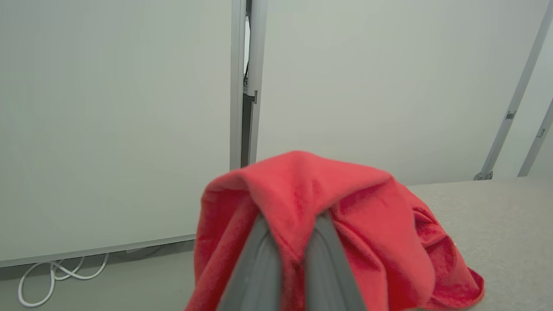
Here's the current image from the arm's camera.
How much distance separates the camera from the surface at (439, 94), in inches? 33 inches, roughly.
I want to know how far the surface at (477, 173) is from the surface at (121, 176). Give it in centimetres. That's roughly 139 centimetres.
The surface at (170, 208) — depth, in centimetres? Roughly 69 centimetres.
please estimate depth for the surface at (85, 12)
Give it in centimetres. Looks like 49 centimetres.
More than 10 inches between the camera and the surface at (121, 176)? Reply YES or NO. YES
